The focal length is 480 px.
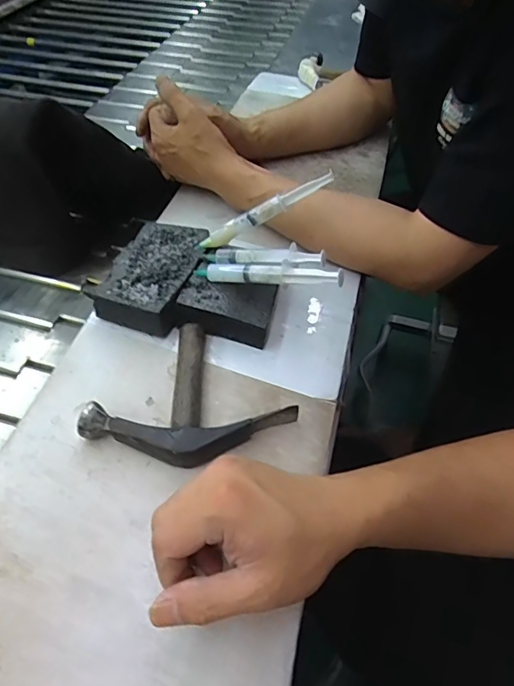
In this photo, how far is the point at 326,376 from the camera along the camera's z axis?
0.44 metres

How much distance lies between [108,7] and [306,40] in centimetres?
69.3

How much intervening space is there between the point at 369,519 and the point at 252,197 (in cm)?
36.1

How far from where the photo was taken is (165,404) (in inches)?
16.39

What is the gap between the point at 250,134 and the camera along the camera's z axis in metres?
0.61

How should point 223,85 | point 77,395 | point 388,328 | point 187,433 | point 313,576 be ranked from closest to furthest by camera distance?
point 313,576
point 187,433
point 77,395
point 223,85
point 388,328

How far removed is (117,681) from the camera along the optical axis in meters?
0.30

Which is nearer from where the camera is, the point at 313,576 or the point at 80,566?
the point at 313,576

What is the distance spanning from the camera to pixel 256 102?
80.5 centimetres

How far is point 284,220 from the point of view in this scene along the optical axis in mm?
518

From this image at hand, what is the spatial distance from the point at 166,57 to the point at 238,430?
1.03 meters

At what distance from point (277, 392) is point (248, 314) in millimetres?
77

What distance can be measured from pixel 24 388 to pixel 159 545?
0.919 feet

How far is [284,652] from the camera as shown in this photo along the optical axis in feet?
1.01

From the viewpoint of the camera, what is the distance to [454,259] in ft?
1.52

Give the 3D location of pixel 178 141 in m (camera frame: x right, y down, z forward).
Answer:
(-0.089, -0.227, 0.536)

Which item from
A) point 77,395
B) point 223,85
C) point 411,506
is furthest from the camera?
point 223,85

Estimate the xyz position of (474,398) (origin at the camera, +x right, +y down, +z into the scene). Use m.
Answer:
(0.369, 0.094, 0.821)

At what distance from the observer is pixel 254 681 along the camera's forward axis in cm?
30.1

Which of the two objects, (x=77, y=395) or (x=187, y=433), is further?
(x=77, y=395)

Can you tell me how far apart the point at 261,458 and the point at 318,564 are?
0.11 meters

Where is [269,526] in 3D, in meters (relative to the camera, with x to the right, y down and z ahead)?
(0.007, 0.106, 0.283)

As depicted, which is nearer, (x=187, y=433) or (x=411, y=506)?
(x=411, y=506)
